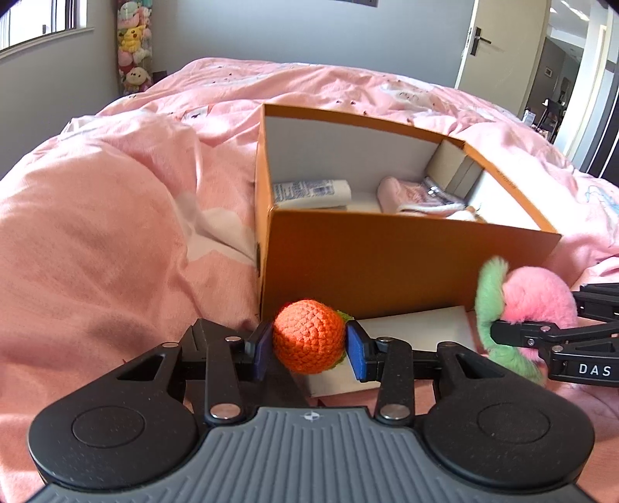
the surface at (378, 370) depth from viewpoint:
99 mm
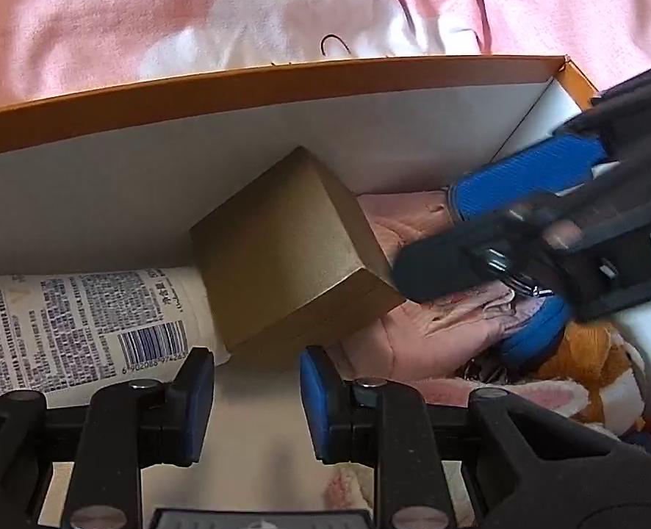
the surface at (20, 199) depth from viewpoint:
147 mm
